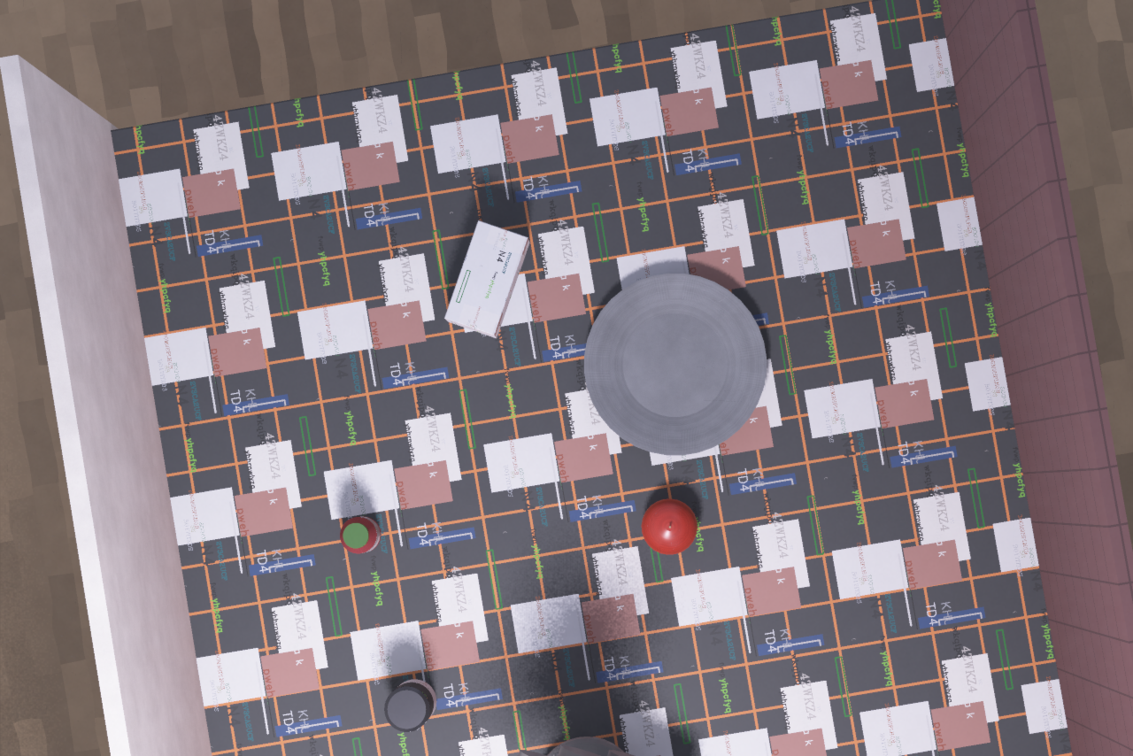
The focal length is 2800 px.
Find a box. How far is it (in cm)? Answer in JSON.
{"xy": [487, 279], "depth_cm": 334.0}
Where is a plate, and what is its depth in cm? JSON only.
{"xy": [674, 364], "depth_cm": 340.0}
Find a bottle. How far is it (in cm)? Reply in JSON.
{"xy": [360, 535], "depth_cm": 330.3}
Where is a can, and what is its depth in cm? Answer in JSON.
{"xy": [410, 705], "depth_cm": 325.9}
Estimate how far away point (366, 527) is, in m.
3.320
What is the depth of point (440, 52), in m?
4.160
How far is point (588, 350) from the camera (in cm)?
338.4
